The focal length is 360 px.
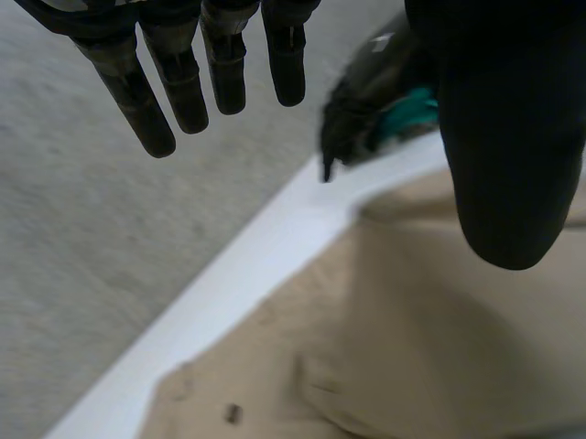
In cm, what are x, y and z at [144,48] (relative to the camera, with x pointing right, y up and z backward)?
(-31.0, 36.1, -74.0)

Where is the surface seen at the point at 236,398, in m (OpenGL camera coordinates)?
(-0.054, -0.167, -0.339)

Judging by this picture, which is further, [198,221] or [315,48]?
[315,48]

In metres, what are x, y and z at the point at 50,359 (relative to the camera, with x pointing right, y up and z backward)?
(-0.411, -0.233, -0.602)

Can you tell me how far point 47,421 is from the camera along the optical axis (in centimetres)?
59.2

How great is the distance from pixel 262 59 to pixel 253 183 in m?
0.324

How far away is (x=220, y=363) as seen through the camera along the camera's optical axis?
1.345 ft

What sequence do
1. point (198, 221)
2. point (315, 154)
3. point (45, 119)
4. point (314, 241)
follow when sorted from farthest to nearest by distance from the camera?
point (315, 154)
point (198, 221)
point (45, 119)
point (314, 241)

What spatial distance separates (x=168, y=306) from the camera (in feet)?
2.370

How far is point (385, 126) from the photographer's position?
60.2cm

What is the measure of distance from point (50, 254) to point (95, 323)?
144 millimetres

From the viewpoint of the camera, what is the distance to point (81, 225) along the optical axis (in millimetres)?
648

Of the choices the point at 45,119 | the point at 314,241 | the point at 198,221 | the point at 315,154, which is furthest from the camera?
the point at 315,154

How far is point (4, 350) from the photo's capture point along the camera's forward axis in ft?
1.867

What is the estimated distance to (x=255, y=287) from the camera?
528 millimetres

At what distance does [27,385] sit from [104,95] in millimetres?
528

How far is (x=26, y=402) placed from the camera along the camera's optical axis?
22.79 inches

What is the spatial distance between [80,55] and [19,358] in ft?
1.796

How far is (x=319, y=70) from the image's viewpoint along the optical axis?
3.352ft

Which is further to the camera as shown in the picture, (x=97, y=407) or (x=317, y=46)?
(x=317, y=46)

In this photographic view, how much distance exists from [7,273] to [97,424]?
289mm

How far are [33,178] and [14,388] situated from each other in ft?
1.129

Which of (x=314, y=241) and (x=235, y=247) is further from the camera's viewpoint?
(x=235, y=247)
